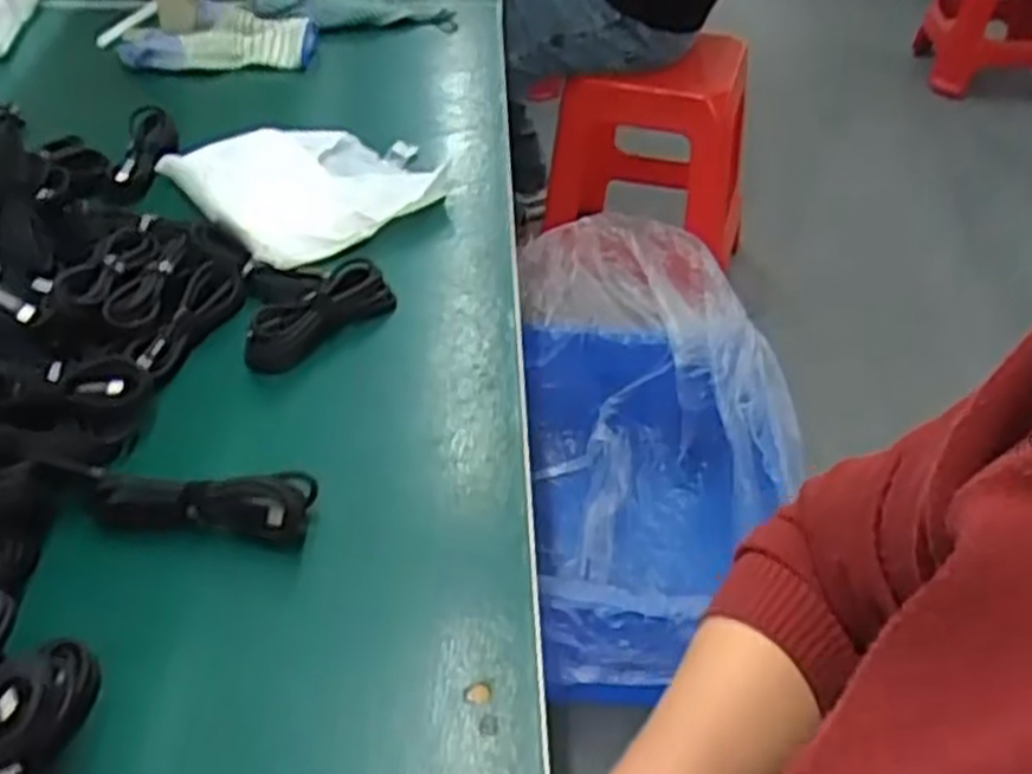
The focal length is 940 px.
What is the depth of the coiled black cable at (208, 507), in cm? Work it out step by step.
Opposite edges: (90, 502), (314, 502)
True size: about 11.6 cm
Apparent size = 314 - 90 = 224 px
Depth = focal length * true size / apparent size = 940 * 11.6 / 224 = 48.7 cm
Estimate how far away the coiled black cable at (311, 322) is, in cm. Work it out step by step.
Opposite edges: (244, 357), (383, 277)
True size: about 10.5 cm
Apparent size = sqrt((383 - 244)^2 + (357 - 277)^2) = 160 px
Depth = focal length * true size / apparent size = 940 * 10.5 / 160 = 61.7 cm
